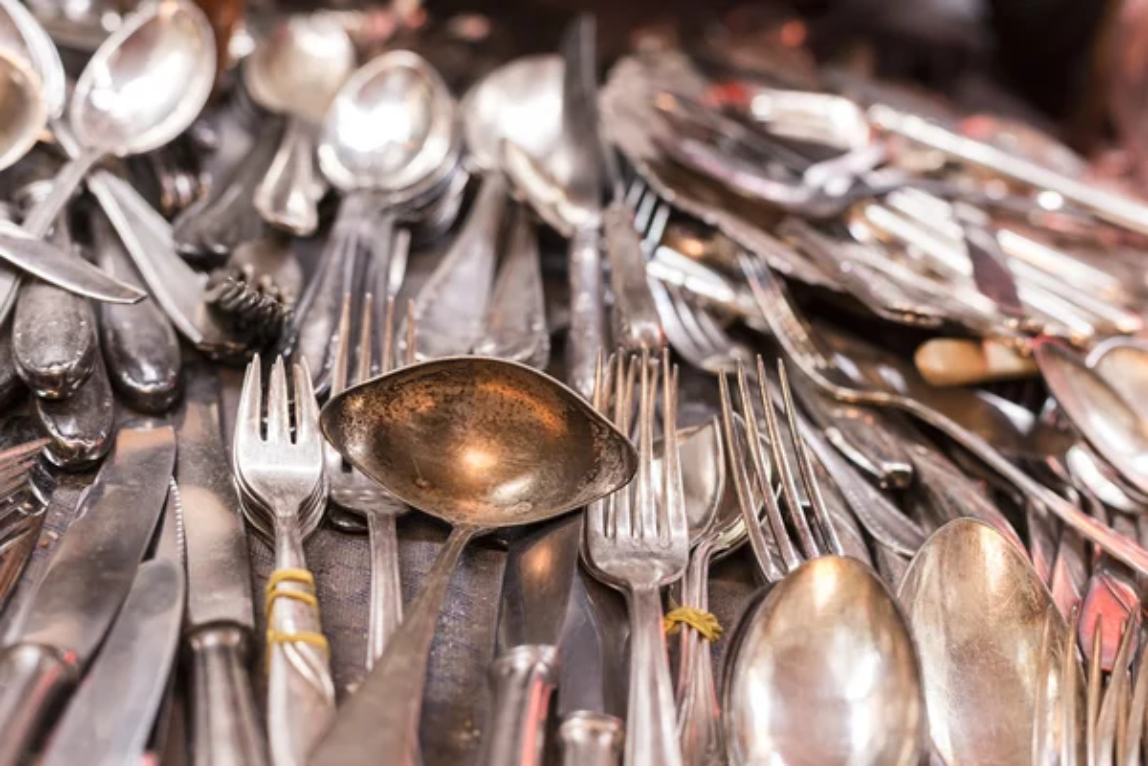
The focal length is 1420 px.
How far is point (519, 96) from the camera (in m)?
0.61
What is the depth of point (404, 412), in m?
0.40
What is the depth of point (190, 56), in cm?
55.3
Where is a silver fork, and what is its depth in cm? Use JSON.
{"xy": [362, 485], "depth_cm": 40.1}
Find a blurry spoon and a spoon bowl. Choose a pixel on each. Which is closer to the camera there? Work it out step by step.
Blurry spoon: at (374, 177), depth ≈ 53.7 cm
Spoon bowl: at (481, 441), depth ≈ 40.0 cm
Comparison: 40.0 < 53.7
Closer to the camera: spoon bowl
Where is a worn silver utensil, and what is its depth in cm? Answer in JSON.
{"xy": [305, 104], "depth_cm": 60.1}
